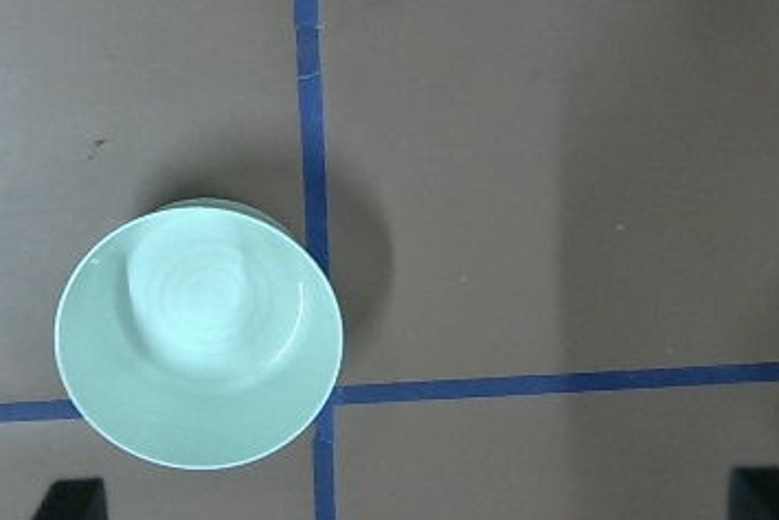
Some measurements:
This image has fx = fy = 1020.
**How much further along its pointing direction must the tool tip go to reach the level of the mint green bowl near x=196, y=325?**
30.1 centimetres

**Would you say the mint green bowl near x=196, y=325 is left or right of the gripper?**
left

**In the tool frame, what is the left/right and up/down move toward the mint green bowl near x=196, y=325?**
7.7 centimetres to the left, 6.7 centimetres down

